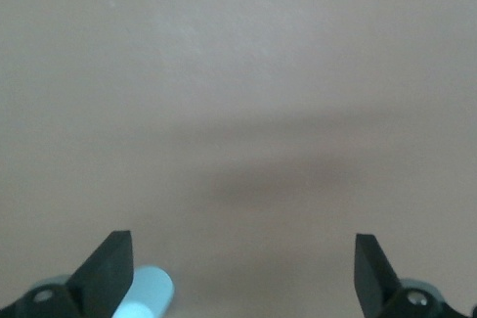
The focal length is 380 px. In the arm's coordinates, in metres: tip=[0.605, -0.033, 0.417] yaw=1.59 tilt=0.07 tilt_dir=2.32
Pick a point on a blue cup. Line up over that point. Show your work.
Blue cup: at (142, 303)
Where the gripper would land: (248, 123)
Offset right in the image: about -0.136 m
Offset up in the image: about -0.207 m
Image right, in the arm's axes = (cos(yaw), sin(yaw)) = (cos(1.59), sin(1.59)) = (-0.019, 1.000)
Image up, in the arm's axes = (-sin(yaw), cos(yaw)) = (-1.000, -0.019)
Move = offset right * image right + offset up * image up = -0.136 * (-0.019, 1.000) + (-0.207) * (-1.000, -0.019) = (0.210, -0.132) m
Target = tip + move = (0.605, -0.033) + (0.210, -0.132) = (0.815, -0.165) m
Length of the move = sqrt(0.210^2 + (-0.132)^2) = 0.248 m
Already lined up (within 0.02 m)? 0.248 >= 0.02, so no
